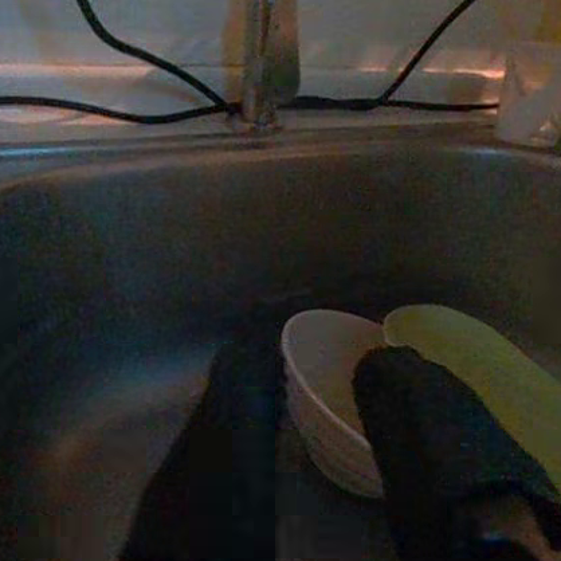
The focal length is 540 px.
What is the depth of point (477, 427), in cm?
7.1
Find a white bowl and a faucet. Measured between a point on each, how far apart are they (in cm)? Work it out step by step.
White bowl: pixel (324, 342), depth ≈ 35.2 cm
Faucet: pixel (270, 81), depth ≈ 36.3 cm
Offset in the image plane ≈ 17.9 cm
Depth offset = 36.3 - 35.2 = 1.1 cm
Straight-line distance = sqrt(offset in the image plane^2 + depth offset^2) = sqrt(17.9^2 + 1.1^2) = 17.9 cm
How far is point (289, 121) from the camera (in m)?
0.403
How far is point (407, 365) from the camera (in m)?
0.088
